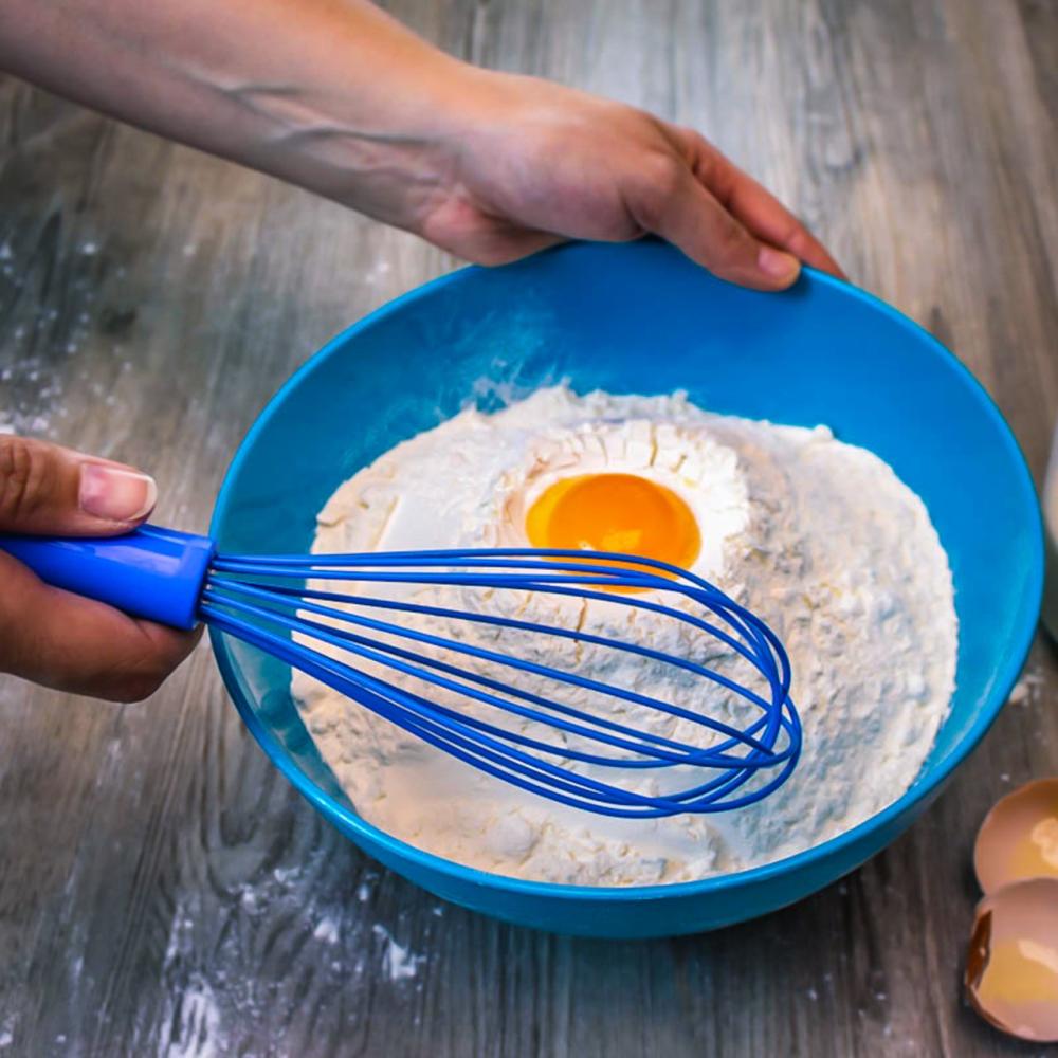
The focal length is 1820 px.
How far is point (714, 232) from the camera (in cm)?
52.2
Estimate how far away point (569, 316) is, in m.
0.560
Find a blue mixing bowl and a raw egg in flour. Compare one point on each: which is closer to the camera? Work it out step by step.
Blue mixing bowl: pixel (650, 356), depth: about 56.7 cm
Raw egg in flour: pixel (615, 517), depth: about 49.5 cm
Depths: 49.5 < 56.7
Answer: raw egg in flour
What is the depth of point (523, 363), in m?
0.569
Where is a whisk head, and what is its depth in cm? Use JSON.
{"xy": [516, 675], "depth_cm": 48.3}
